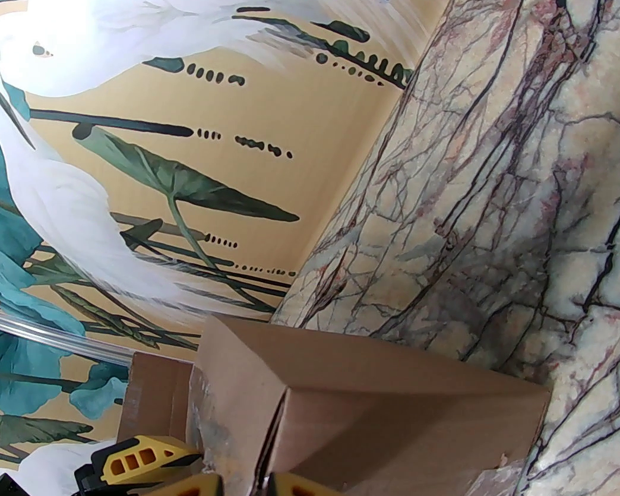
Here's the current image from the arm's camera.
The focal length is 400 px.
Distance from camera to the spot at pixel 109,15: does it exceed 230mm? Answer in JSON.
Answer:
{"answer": true}
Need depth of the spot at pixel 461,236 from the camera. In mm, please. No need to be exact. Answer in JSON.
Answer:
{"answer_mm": 307}
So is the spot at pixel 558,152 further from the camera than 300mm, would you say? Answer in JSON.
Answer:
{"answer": false}
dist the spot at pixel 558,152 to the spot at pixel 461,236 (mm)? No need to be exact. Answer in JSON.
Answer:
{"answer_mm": 113}
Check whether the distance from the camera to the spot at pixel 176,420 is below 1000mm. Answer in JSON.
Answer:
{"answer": true}
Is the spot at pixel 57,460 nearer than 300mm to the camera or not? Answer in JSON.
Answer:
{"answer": false}
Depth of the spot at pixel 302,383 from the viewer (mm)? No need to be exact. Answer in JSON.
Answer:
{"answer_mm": 123}
